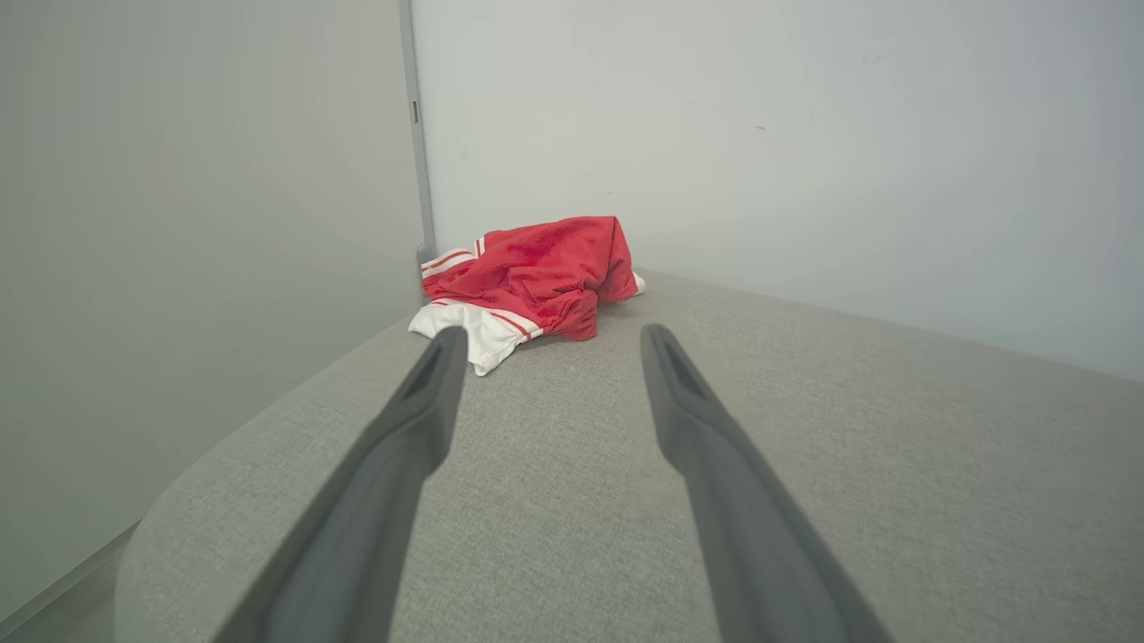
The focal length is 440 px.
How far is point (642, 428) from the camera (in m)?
0.293
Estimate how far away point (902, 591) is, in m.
0.200
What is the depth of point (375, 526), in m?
0.064
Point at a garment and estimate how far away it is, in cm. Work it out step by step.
Pixel: (518, 288)
Endpoints: (409, 330), (629, 254)
Size in the image = √((629 − 409)² + (330 − 254)²) = 233 px
Physical size ≈ 21.9 cm
Distance from the camera = focal length × physical size ÷ size in the image = 440 × 21.9 ÷ 233 = 41.4 cm
